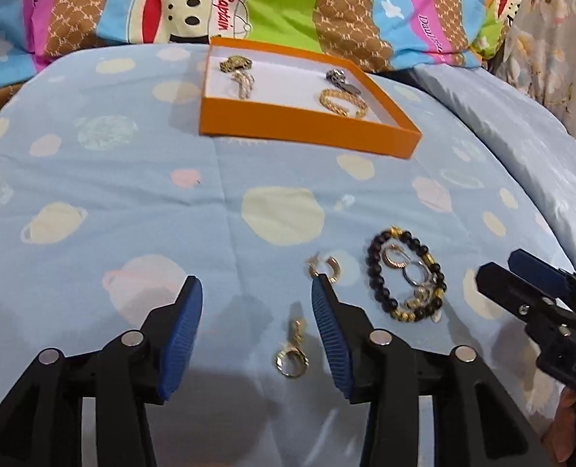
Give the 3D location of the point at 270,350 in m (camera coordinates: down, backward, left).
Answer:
(0.056, -0.134, 0.007)

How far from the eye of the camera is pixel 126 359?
0.214ft

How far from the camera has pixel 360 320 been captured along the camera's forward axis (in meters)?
0.091

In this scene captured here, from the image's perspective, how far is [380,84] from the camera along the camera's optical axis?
1.390 feet

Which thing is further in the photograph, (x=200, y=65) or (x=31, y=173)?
(x=200, y=65)

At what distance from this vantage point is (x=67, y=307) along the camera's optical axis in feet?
0.371

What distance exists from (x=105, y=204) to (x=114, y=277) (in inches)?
2.10

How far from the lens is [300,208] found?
0.196 m

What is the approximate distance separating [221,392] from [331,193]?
15.2 cm

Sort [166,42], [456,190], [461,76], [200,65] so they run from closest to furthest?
1. [456,190]
2. [200,65]
3. [166,42]
4. [461,76]

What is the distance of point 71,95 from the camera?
0.218m

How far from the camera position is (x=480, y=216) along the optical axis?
253 mm

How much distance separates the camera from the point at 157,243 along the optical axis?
15.2cm

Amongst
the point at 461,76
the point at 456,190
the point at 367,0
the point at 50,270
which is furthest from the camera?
the point at 461,76

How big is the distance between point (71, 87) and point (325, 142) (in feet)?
0.904

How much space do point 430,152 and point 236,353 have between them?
0.985 ft

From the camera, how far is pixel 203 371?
0.119m

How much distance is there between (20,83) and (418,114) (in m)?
0.662

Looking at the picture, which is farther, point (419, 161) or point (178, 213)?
point (419, 161)

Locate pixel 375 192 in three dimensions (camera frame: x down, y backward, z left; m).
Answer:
(-0.031, -0.227, -0.071)

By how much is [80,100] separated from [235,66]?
186 millimetres

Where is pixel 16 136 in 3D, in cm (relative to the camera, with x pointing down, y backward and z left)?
(-7.9, -16.5, 23.5)

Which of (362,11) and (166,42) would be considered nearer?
(166,42)
